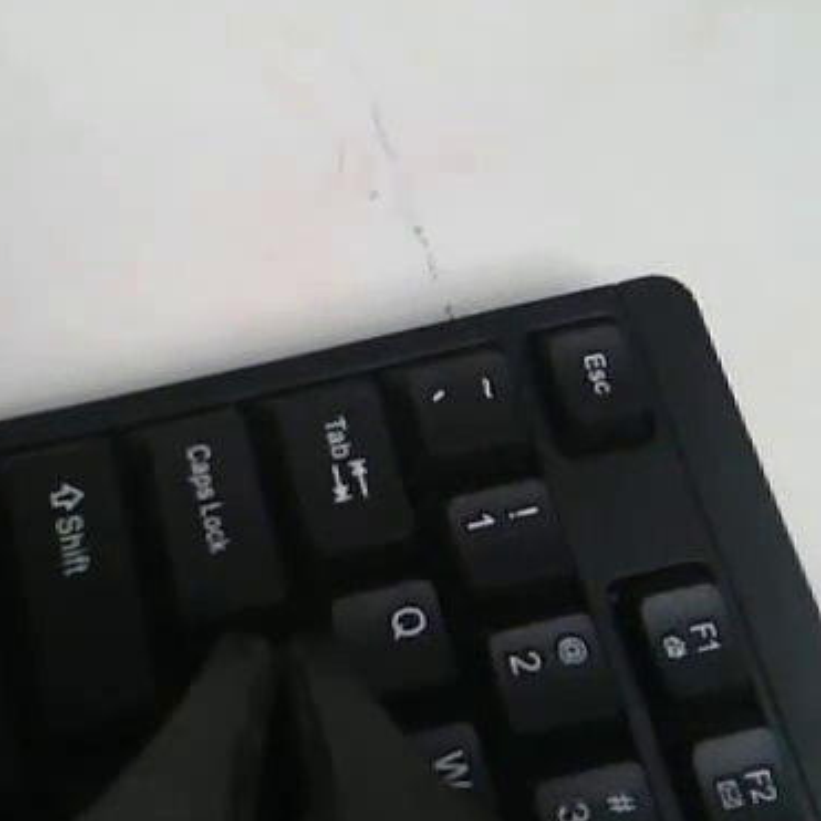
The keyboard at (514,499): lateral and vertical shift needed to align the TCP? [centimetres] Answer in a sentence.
The offset is 3 cm right and 2 cm up.
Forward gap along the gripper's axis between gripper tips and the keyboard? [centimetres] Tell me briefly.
4 cm or so.
